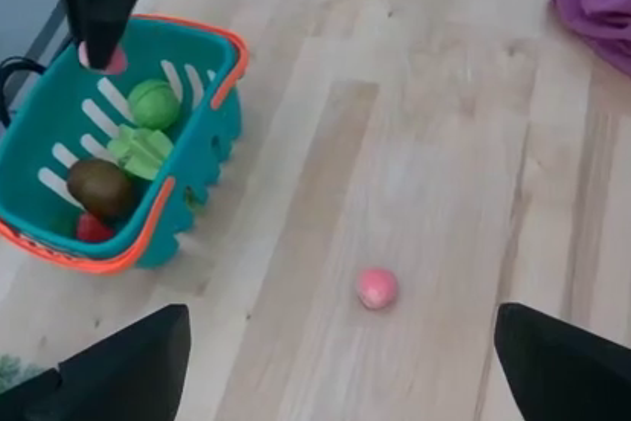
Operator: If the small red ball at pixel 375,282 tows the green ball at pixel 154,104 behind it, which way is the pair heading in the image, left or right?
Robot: right
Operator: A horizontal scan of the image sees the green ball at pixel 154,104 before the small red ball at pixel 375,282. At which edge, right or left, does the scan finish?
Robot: right
